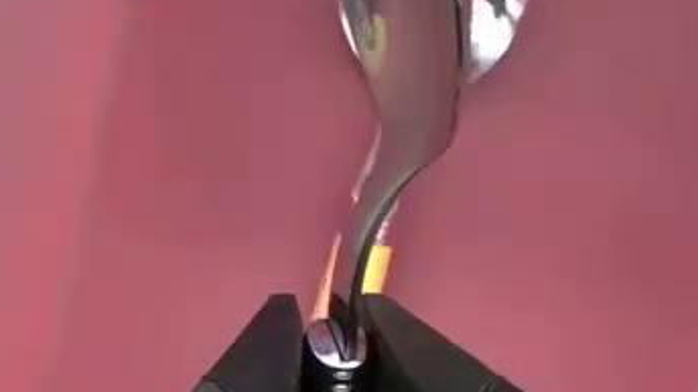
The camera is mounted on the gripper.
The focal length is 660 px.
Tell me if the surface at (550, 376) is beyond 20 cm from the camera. no
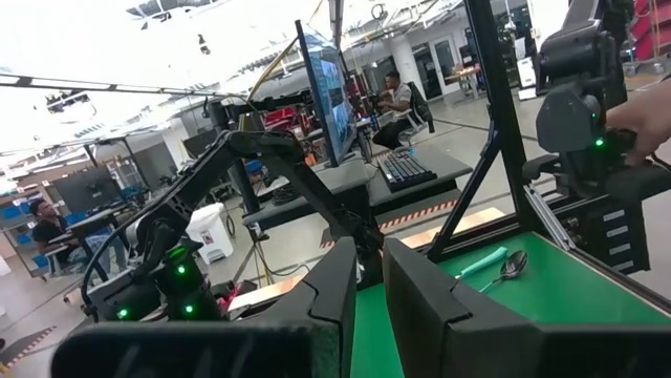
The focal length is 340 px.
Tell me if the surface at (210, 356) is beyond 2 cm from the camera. yes
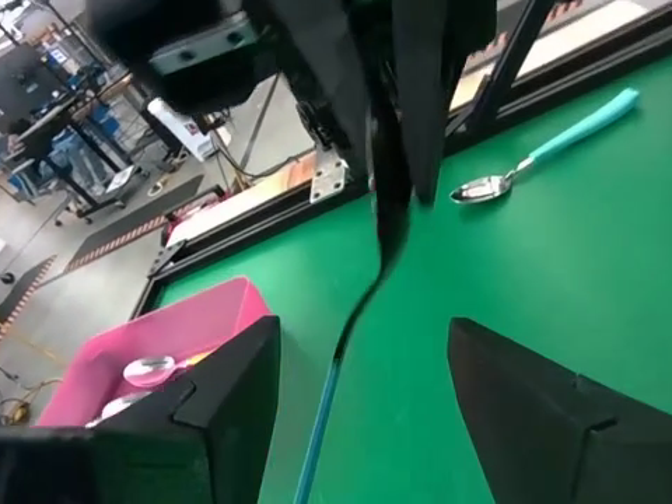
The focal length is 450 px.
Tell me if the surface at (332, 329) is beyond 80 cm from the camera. no
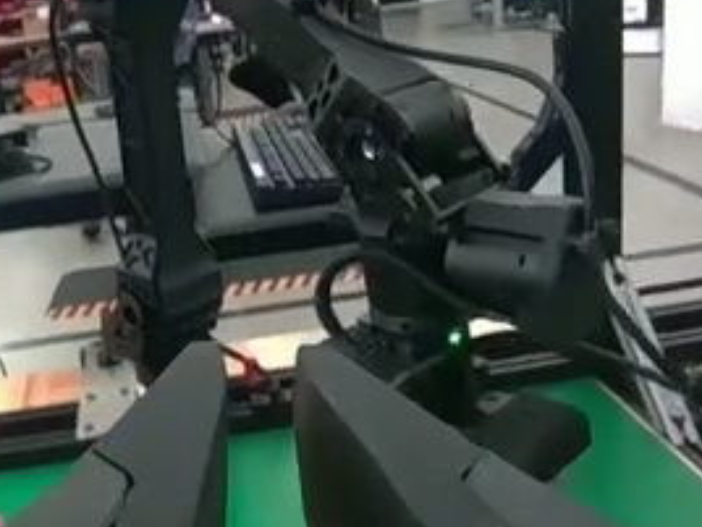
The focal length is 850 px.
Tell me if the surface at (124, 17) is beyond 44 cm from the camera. yes
